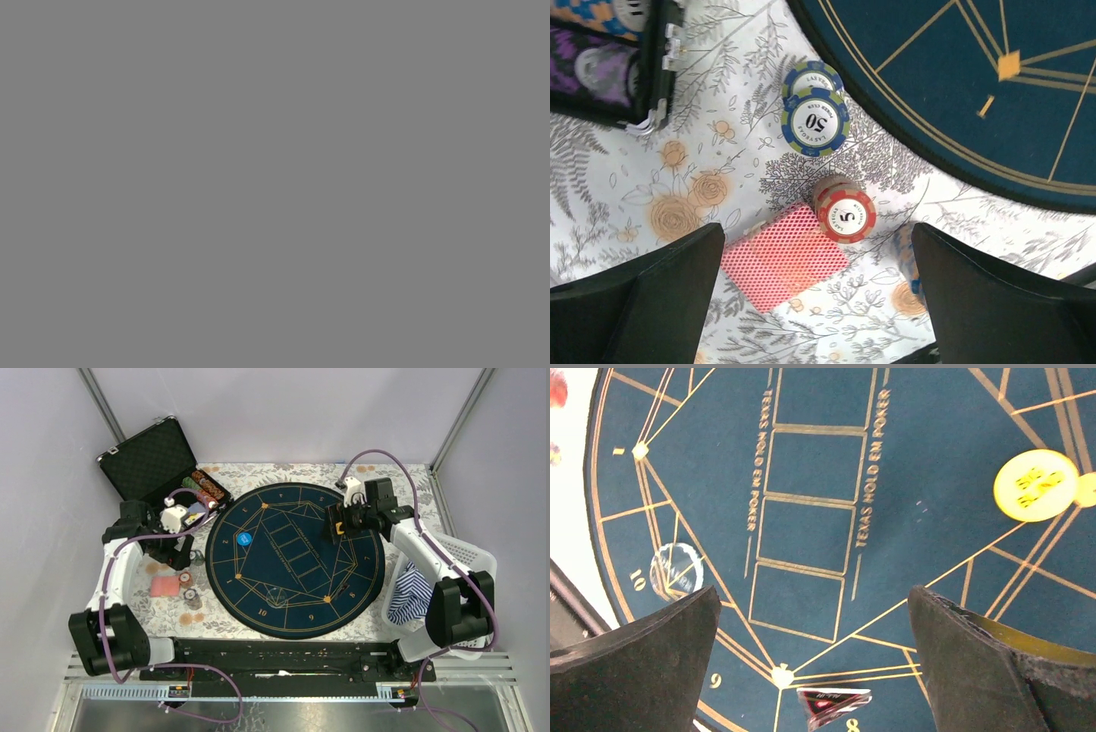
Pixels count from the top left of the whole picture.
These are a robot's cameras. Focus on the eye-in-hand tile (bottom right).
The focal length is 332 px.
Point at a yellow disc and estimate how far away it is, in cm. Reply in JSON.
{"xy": [1036, 485], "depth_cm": 23.6}
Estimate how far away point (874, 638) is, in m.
0.287
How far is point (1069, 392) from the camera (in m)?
0.231
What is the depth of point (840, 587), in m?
0.295
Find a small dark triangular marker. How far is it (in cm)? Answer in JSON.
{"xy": [833, 703], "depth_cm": 26.9}
